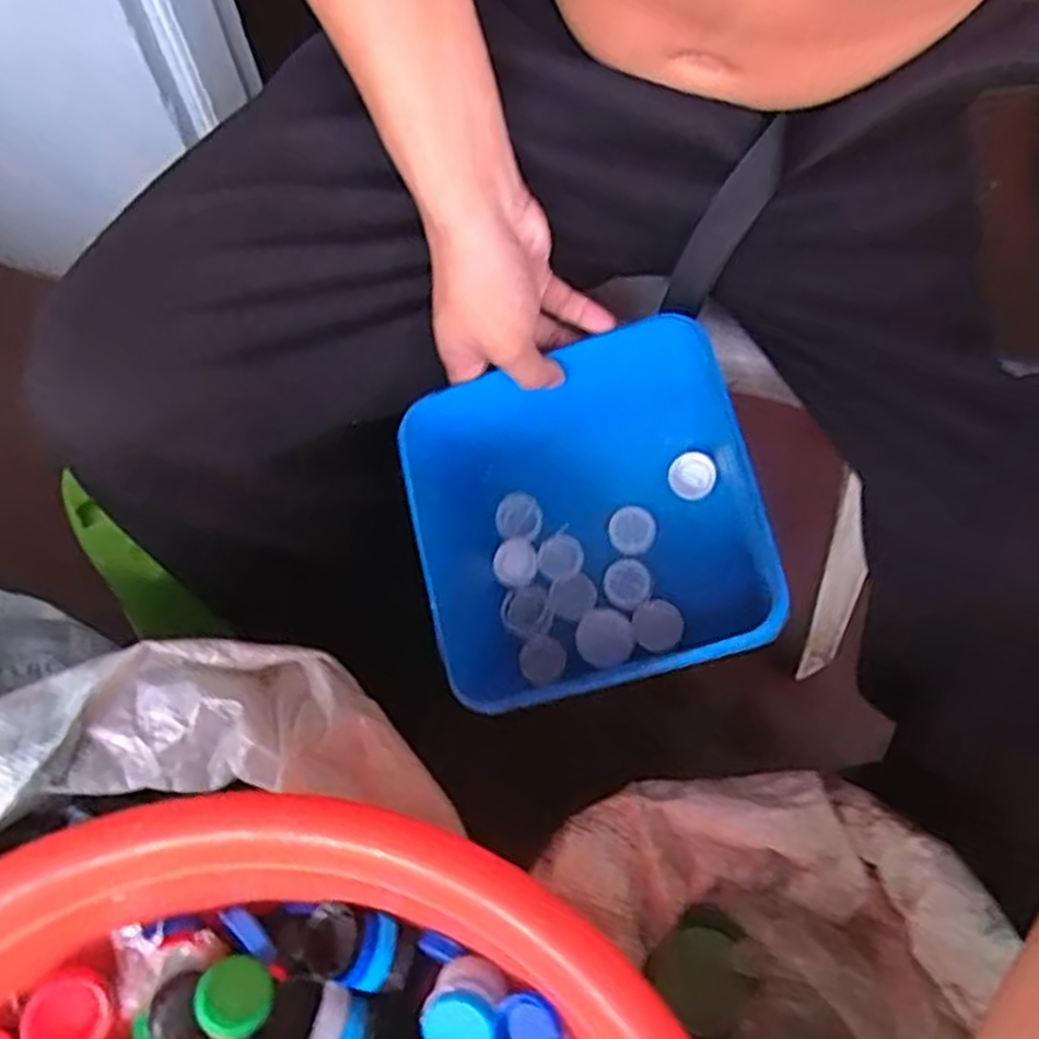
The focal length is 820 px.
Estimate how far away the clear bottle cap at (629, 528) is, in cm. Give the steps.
Edges: (631, 506), (631, 556)
Physical size ≈ 3.4 cm
Size in pixels = 556 - 506 = 50 px
Depth = focal length * physical size / size in pixels = 820 * 3.4 / 50 = 55.8 cm
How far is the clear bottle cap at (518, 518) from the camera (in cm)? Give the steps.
Edges: (518, 491), (518, 538)
Physical size ≈ 3.3 cm
Size in pixels = 538 - 491 = 47 px
Depth = focal length * physical size / size in pixels = 820 * 3.3 / 47 = 57.6 cm
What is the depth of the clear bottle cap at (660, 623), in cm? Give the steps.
Edges: (657, 599), (657, 654)
Physical size ≈ 3.6 cm
Size in pixels = 654 - 599 = 55 px
Depth = focal length * physical size / size in pixels = 820 * 3.6 / 55 = 53.7 cm
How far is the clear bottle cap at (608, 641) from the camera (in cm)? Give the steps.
Edges: (605, 607), (605, 669)
Physical size ≈ 4.1 cm
Size in pixels = 669 - 607 = 62 px
Depth = focal length * physical size / size in pixels = 820 * 4.1 / 62 = 54.2 cm
